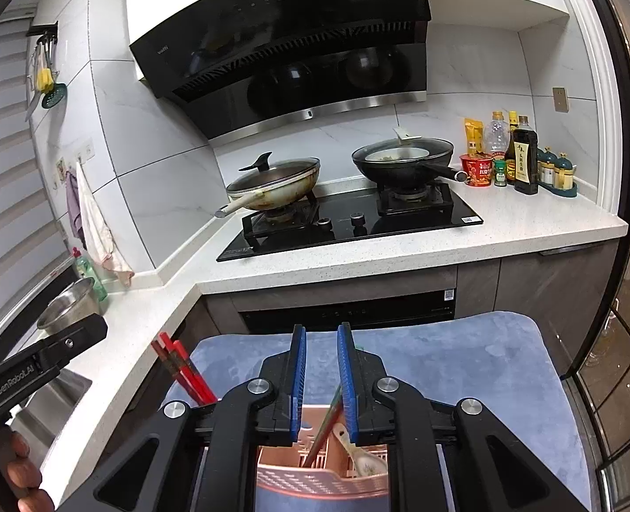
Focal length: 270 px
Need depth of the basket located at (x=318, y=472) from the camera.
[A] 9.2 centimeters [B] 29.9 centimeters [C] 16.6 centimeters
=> C
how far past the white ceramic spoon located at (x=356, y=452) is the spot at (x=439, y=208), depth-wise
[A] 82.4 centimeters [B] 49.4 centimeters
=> B
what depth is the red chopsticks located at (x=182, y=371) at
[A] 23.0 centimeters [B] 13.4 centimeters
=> A
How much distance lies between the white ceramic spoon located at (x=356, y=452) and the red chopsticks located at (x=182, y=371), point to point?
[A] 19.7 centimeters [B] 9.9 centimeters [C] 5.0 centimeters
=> A
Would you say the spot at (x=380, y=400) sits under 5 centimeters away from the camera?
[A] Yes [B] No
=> B
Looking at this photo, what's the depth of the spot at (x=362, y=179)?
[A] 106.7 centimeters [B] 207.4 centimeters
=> A
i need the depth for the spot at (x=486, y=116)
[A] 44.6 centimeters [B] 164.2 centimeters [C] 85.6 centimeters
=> C
